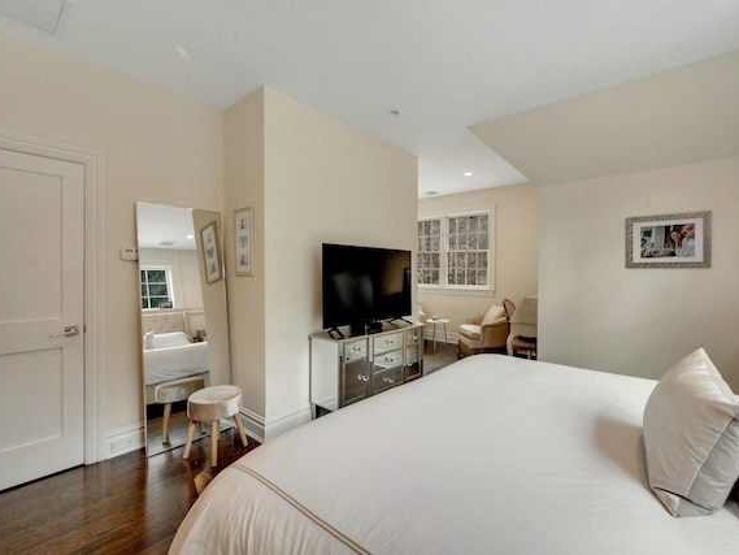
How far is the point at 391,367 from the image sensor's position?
131 inches

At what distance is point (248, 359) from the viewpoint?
2813 millimetres

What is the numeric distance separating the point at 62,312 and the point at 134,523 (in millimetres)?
1405

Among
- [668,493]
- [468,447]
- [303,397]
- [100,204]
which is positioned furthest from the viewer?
[303,397]

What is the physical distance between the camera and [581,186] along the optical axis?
3.71 m

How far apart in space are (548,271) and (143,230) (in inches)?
159

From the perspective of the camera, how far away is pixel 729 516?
0.86 metres

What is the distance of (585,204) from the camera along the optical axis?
145 inches

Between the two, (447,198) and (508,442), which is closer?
(508,442)

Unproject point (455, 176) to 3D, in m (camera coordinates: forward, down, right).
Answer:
(5.03, -1.51, 1.29)

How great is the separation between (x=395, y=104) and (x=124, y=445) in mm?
3362

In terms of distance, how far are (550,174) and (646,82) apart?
1.33 metres

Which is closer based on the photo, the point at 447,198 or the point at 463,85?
the point at 463,85

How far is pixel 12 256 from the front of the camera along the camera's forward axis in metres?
2.15

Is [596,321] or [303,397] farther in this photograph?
[596,321]

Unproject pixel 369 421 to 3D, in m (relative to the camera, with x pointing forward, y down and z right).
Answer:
(1.39, 0.59, 0.00)

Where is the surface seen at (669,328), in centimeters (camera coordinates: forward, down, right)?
(320, 49, 292)

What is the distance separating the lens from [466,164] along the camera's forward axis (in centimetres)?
446

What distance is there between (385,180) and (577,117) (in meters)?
1.87

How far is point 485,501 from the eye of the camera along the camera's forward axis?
3.02 feet

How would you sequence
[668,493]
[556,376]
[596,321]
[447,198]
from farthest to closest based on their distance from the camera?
[447,198], [596,321], [556,376], [668,493]

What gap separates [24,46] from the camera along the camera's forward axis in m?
2.16

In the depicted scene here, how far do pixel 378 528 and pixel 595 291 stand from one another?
3721mm
